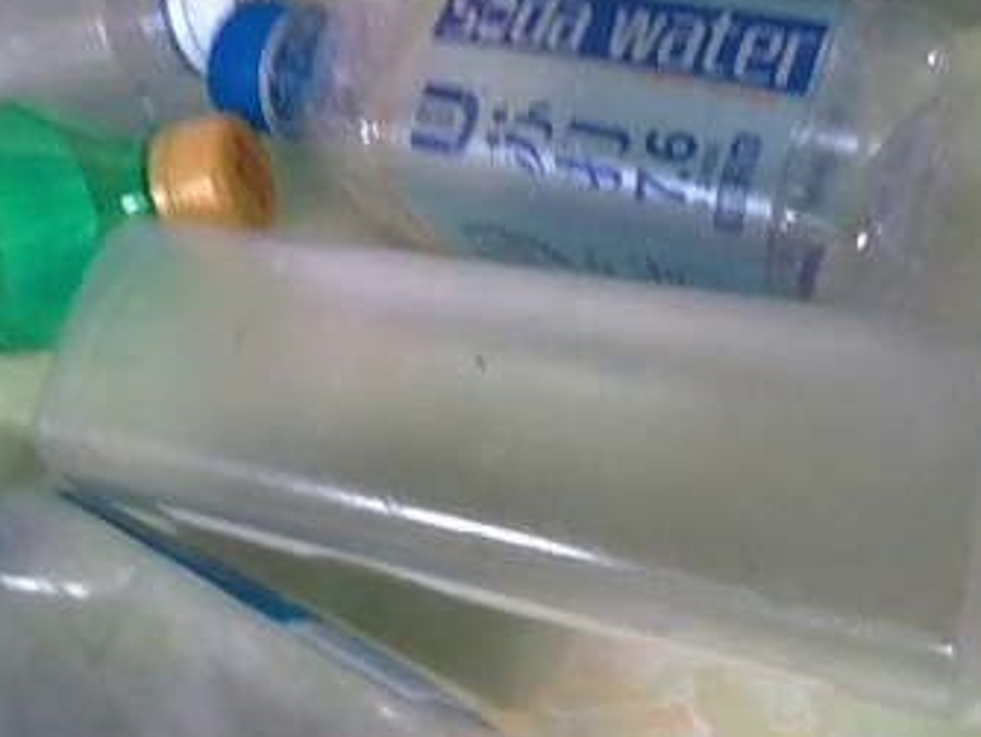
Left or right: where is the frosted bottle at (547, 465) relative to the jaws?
right
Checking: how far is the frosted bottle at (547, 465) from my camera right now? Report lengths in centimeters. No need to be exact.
18
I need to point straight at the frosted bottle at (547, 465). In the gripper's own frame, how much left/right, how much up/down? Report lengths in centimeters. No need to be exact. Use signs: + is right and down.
[1, 4]
